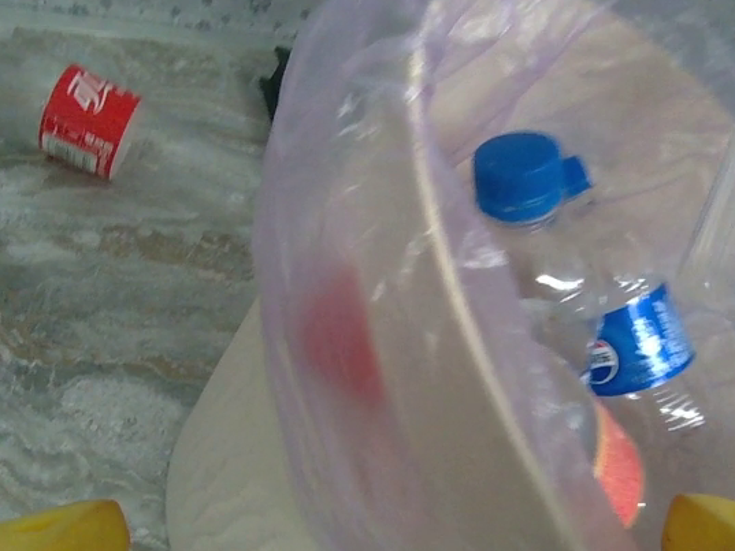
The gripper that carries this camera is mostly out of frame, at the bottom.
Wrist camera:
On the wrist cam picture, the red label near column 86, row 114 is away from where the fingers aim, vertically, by 4.8 cm up.
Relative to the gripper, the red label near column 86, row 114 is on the left.
